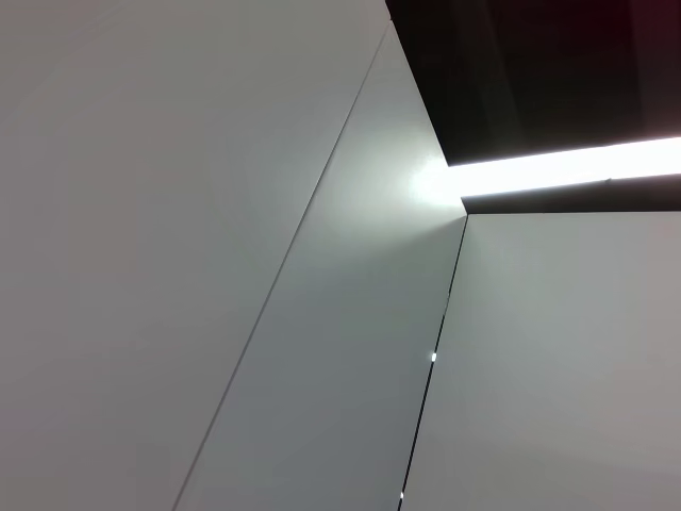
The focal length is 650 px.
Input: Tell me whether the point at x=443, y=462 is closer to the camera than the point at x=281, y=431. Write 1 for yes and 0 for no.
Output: 0
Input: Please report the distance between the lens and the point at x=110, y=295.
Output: I'd say 469 mm.
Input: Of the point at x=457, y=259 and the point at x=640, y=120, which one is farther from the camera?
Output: The more distant is the point at x=640, y=120.
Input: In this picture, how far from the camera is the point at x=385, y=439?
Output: I'd estimate 869 mm.
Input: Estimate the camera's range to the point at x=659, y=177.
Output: That's 2599 mm.
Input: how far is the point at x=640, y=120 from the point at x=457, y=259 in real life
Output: About 1764 mm apart.
